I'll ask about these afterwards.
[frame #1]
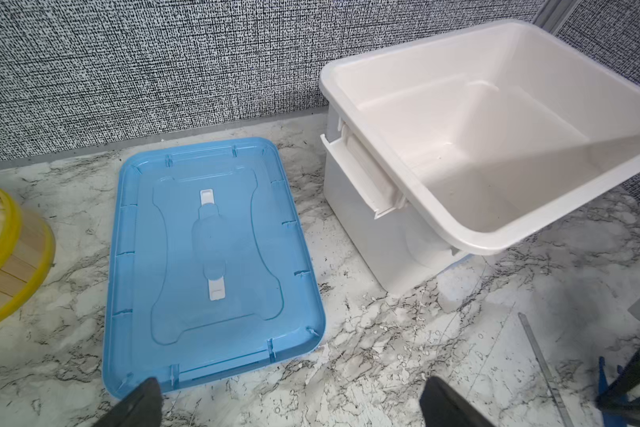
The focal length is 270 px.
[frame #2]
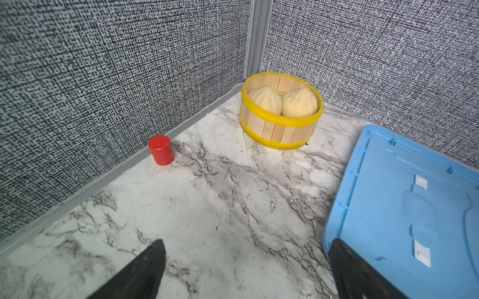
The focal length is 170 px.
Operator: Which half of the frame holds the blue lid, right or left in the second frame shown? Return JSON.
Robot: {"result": "right"}
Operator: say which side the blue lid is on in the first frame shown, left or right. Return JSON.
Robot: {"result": "left"}
